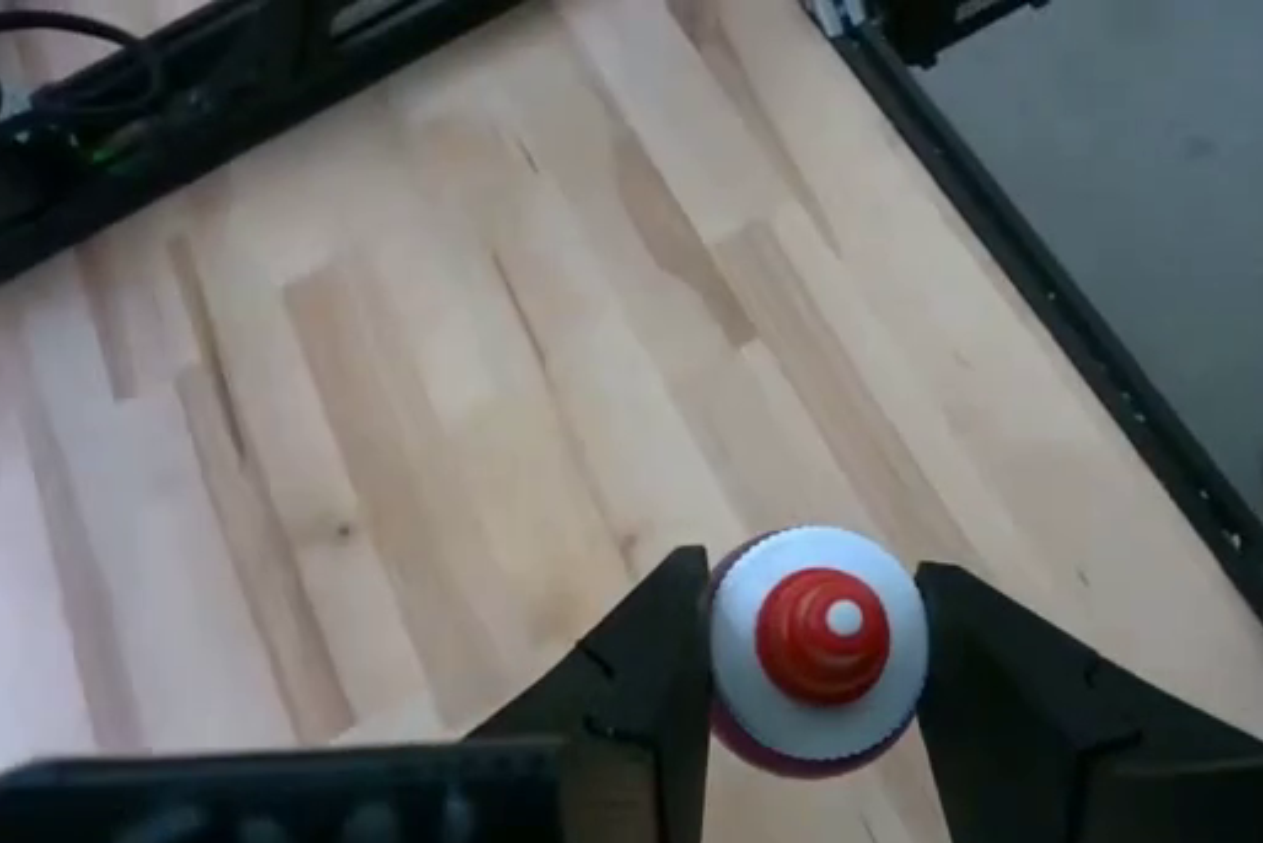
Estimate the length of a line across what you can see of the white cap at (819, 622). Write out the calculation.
Actual size ≈ 2.9 cm
Endpoints: (819, 527), (819, 760)
Size in pixels = 760 - 527 = 233 px
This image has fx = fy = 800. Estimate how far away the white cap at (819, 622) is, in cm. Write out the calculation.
Distance from the camera = focal length · actual size / size in pixels = 800 · 2.9 / 233 = 10.0 cm
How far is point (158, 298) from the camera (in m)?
0.368
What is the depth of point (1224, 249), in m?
1.199
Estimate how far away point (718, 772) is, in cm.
28.0
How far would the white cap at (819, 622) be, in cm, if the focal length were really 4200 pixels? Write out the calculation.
Distance from the camera = focal length · actual size / size in pixels = 4200 · 2.9 / 233 = 52.3 cm
